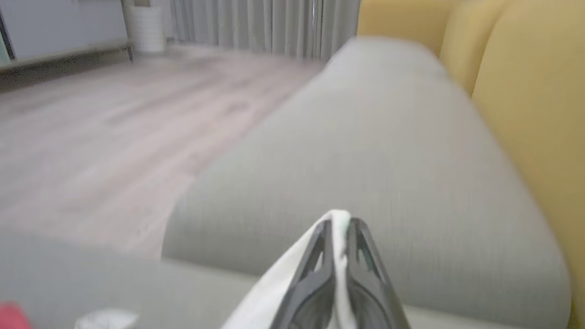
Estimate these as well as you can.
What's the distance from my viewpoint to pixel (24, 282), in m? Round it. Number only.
0.29
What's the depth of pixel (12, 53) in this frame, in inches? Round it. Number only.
78
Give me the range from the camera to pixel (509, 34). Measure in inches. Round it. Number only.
37
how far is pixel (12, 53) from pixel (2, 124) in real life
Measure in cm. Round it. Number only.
60
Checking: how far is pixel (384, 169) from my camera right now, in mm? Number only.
505
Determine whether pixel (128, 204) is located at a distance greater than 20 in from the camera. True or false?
true
